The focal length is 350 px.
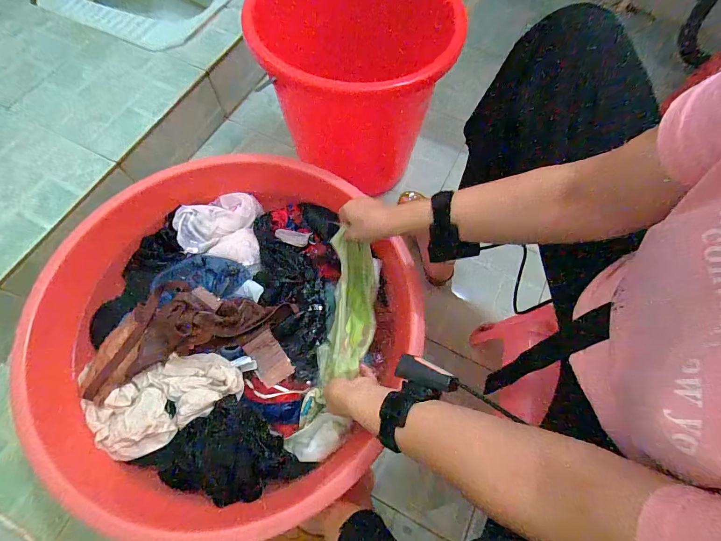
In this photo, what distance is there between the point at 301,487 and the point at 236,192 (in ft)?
1.67

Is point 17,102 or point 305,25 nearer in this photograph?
point 305,25

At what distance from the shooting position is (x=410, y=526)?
571 mm

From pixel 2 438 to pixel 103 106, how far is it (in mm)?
662

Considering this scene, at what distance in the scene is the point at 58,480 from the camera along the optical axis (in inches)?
16.22

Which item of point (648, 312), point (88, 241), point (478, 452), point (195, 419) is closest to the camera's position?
point (648, 312)

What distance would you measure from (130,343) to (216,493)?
25.2cm

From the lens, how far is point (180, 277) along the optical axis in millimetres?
586

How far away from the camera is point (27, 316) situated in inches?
21.59

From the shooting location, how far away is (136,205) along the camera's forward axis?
60.6 centimetres

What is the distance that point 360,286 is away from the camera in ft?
1.93

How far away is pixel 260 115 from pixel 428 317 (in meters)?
0.67

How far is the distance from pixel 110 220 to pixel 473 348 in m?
0.70

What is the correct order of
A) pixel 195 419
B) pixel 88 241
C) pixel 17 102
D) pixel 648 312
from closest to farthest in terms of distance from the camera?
pixel 648 312 < pixel 195 419 < pixel 88 241 < pixel 17 102

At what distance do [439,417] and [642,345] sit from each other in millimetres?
187

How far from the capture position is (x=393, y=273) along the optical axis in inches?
24.26

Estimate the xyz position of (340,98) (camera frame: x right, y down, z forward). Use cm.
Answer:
(-3.0, -25.8, 52.7)

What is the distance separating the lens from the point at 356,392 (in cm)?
44.1

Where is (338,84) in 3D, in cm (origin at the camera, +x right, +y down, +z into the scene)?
(-3.1, -26.8, 50.7)

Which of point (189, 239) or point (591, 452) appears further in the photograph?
point (189, 239)

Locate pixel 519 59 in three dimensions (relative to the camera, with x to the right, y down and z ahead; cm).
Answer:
(22.7, -30.2, 50.1)

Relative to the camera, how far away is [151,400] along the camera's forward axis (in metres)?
0.52

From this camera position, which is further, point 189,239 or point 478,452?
point 189,239
